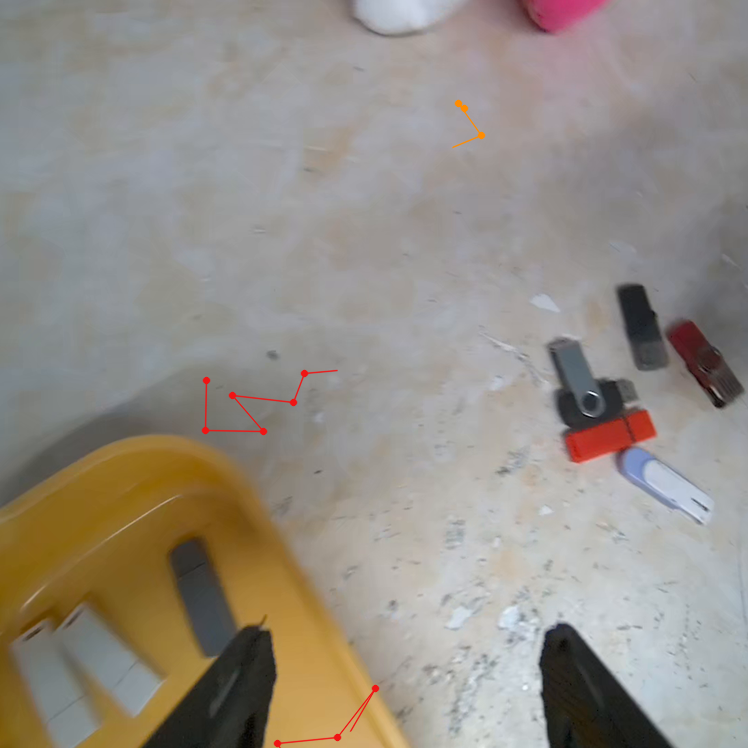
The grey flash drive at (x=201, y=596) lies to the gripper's left.
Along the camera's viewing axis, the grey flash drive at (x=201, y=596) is two hundred thirty-one millimetres out.
